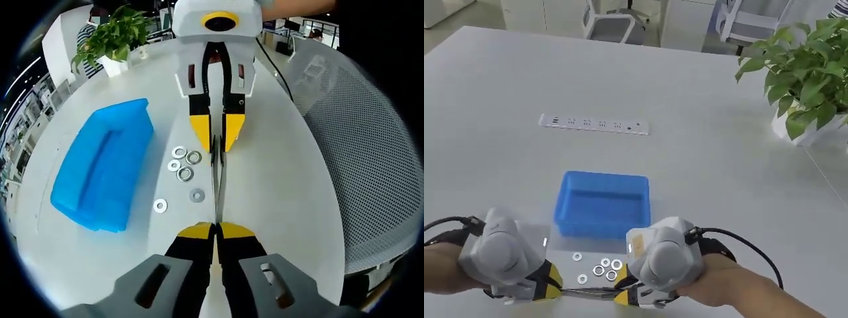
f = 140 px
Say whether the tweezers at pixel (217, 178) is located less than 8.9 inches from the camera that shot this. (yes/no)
Yes.
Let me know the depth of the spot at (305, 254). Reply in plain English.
In camera coordinates, the spot at (305, 254) has a depth of 3.7 inches.
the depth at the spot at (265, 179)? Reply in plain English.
Along the camera's viewing axis, the spot at (265, 179) is 5.8 inches out.
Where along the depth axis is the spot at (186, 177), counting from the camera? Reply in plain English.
The spot at (186, 177) has a depth from the camera of 5.9 inches.
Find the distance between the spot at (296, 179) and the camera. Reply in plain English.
Relative to the camera, the spot at (296, 179) sits at a depth of 5.7 inches.
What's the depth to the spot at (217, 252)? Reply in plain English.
The camera depth at the spot at (217, 252) is 4.4 inches.
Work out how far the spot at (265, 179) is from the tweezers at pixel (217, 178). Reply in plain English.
In the real scene, the spot at (265, 179) and the tweezers at pixel (217, 178) are separated by 2.2 inches, point to point.
